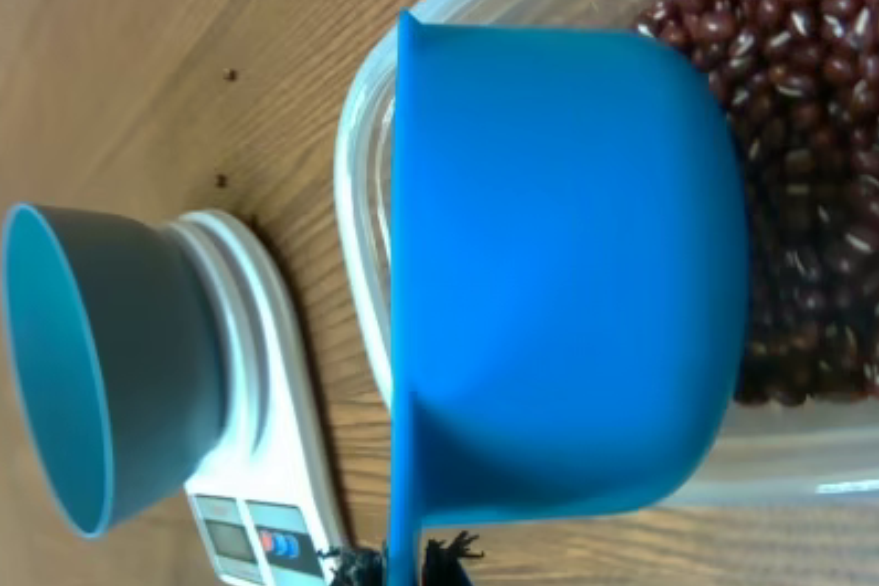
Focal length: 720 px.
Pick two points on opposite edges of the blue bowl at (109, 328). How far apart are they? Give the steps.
Real size ≈ 13.8 cm
Edges: (81, 210), (150, 503)
Size in the image = sqrt((150 - 81)^2 + (503 - 210)^2) = 301 px
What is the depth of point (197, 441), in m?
0.339
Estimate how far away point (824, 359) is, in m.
0.134
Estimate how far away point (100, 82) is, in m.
0.525
